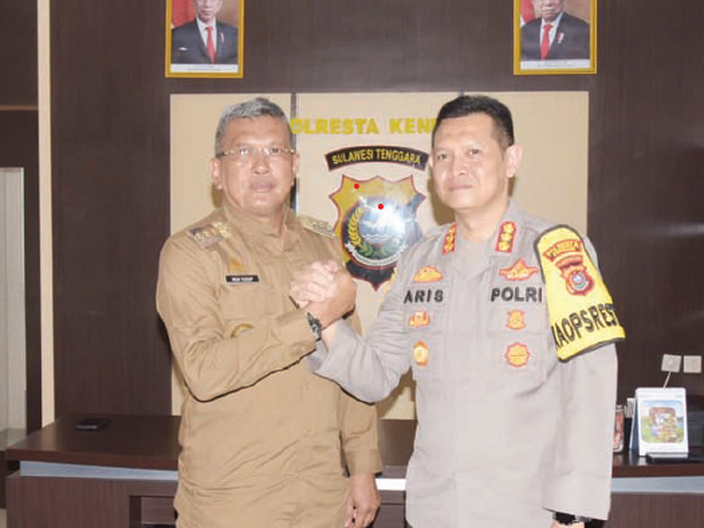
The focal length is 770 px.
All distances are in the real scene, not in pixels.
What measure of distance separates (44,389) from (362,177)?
201 cm

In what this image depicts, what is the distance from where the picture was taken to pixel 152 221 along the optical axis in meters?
3.96

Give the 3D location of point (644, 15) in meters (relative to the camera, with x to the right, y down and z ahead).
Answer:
(1.43, -1.22, 3.81)

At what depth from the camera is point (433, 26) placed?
3.86 metres

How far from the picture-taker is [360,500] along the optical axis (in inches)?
82.6

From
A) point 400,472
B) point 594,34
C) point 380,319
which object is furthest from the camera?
point 594,34

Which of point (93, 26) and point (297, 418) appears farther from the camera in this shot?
point (93, 26)

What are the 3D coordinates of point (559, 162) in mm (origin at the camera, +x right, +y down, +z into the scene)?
(1030, -501, 3840)

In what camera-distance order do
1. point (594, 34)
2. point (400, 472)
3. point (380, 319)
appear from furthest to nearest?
point (594, 34)
point (400, 472)
point (380, 319)

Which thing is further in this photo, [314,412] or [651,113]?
[651,113]

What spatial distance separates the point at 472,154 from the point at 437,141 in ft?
0.29

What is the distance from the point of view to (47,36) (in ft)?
13.0

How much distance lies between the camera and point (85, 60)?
3963 millimetres

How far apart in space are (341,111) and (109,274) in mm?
1461

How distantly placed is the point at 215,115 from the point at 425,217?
3.88ft

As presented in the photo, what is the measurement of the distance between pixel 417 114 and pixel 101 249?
1.77m

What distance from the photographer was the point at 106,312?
13.1ft

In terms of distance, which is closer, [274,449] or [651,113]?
[274,449]

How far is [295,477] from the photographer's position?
1.90 metres

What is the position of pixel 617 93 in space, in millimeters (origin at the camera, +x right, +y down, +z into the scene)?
(1309, -843, 3829)

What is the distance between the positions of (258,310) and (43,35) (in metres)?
2.75

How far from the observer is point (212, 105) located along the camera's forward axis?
12.8 feet

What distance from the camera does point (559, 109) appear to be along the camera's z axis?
12.6 ft
